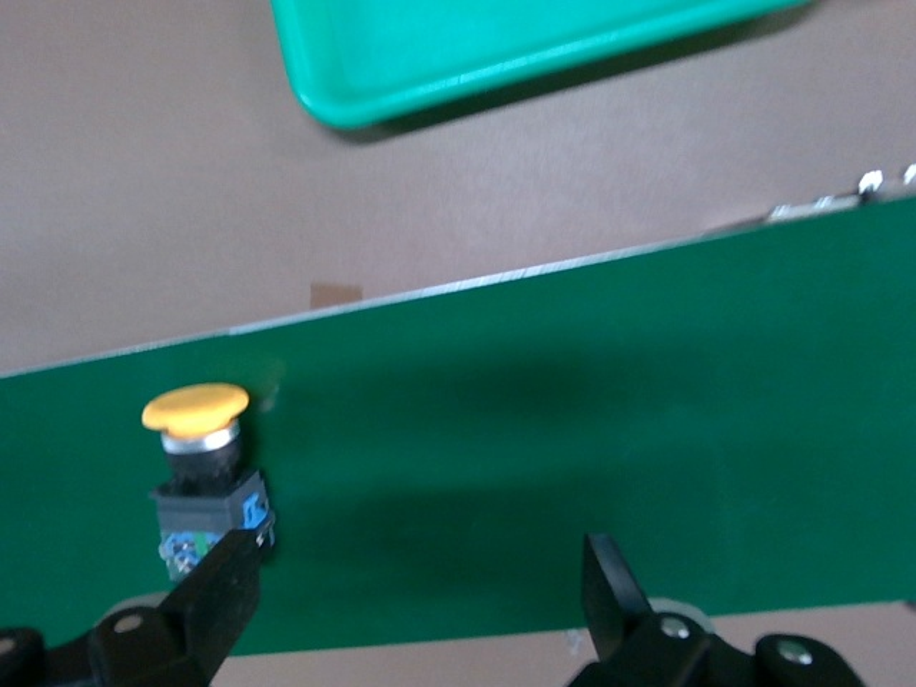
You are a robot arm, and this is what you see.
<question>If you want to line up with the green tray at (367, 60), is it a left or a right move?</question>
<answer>left</answer>
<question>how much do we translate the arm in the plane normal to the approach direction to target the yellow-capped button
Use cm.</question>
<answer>left 9.4, then up 2.7</answer>
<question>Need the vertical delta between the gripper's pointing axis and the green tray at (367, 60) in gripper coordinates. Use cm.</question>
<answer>up 18.9</answer>
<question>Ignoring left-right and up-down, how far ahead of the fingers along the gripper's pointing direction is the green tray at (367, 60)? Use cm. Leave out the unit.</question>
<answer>13.6</answer>
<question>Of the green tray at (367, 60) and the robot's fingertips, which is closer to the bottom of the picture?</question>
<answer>the robot's fingertips</answer>
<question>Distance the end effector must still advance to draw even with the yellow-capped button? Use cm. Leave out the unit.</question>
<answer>5.9</answer>
